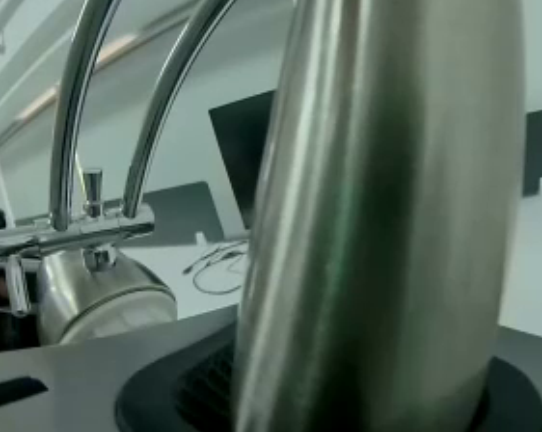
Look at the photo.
point (236, 97) vs point (213, 270) nearer - Point (213, 270)
point (153, 238) vs point (541, 324) nearer - Point (541, 324)
point (182, 243) vs point (249, 157) nearer - Point (249, 157)
point (182, 8) depth from viewpoint - 110.8cm
